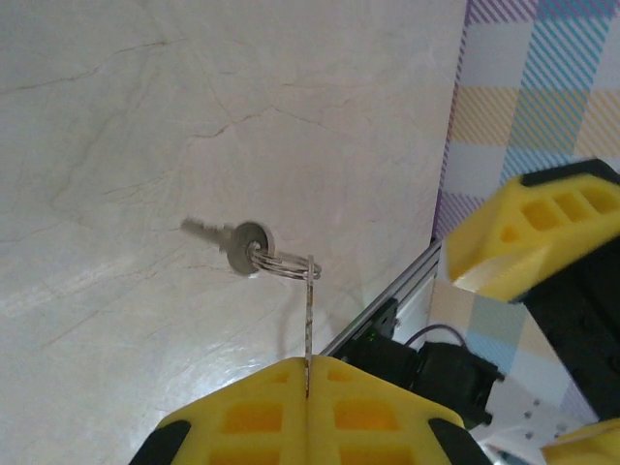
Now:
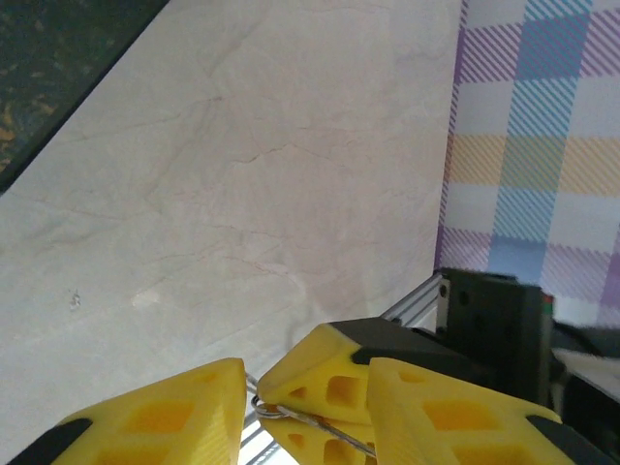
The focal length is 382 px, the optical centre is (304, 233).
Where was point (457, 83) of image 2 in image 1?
[466, 24]
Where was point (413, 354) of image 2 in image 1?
moved
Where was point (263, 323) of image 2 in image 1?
[242, 336]
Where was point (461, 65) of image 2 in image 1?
[472, 2]
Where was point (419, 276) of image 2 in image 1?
[417, 248]
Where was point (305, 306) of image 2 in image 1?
[293, 306]
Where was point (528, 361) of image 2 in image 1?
moved
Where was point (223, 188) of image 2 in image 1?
[177, 176]
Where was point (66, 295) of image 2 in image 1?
out of view
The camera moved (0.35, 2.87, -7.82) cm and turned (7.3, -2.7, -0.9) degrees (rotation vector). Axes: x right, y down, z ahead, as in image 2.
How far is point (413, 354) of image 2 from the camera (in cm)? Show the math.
In image 1: it moved, so can't triangulate
Depth by eye ≈ 12.4 cm
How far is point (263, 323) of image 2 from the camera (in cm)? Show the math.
In image 1: (242, 336)
Lens distortion: small
Without the rotation = (242, 336) rotated by (-7.3, 2.7, 0.9) degrees = (256, 389)
Shift in y = 389 - 323 = 66 px
Pixels from centre = 389 - 233 = 156 px
Depth = (focal length · move down - pixels from centre · move ahead) / shift = (382 · 2.87 - 156 · (-7.82)) / 66 = (1096.34 - (-1219.92)) / 66 = 2316.26 / 66 = 35.1 cm
